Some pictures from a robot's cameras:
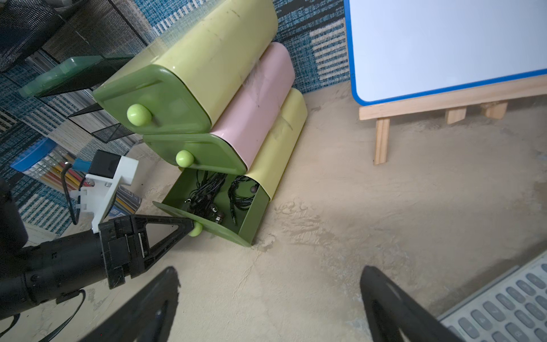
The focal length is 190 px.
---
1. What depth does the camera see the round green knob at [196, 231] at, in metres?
0.301
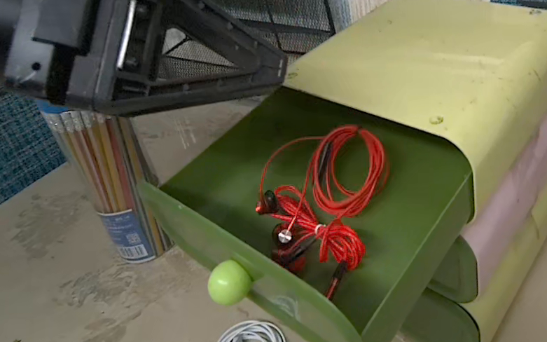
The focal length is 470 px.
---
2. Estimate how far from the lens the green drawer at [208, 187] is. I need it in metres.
0.398
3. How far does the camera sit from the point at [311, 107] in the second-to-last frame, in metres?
0.435
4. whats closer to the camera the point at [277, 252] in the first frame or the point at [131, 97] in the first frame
point at [131, 97] in the first frame
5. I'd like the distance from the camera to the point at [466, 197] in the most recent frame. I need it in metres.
0.288
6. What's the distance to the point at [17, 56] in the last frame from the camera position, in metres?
0.233
